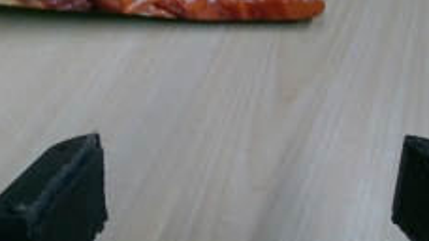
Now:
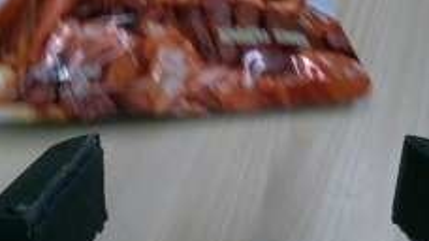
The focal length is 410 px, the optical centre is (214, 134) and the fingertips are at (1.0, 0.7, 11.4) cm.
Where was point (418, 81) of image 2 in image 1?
[401, 45]
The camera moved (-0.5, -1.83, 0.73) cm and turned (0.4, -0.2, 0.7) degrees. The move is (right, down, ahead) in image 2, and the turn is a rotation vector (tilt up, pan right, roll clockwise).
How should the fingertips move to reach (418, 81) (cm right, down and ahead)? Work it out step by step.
Match in image 1: (401, 45)
Lens distortion: small
Without the rotation = (401, 45) rotated by (-0.4, 0.2, -0.7) degrees = (401, 46)
Shift in y = 46 − 81 = -35 px
Pixels from centre = 46 − 134 = -88 px
Depth = (focal length × move down − pixels from centre × move ahead) ÷ shift = (410 × (-1.83) − (-88) × 0.73) ÷ (-35) = (-750.3 − (-64.24)) ÷ (-35) = -686.06 ÷ (-35) = 19.6 cm
Right of the camera = (x − centre x) × depth ÷ focal length = (418 − 214) × 19.6 ÷ 410 = 9.8 cm
Down from the camera = (y − centre y) × depth ÷ focal length = (81 − 134) × 19.6 ÷ 410 = -2.5 cm
From the fingertips = (right, down, depth) − fingertips = (9.8, -2.5, 19.6) − (1.0, 0.7, 11.4) = (8.8, -3.2, 8.2) cm
Would the fingertips close on that exact spot? no
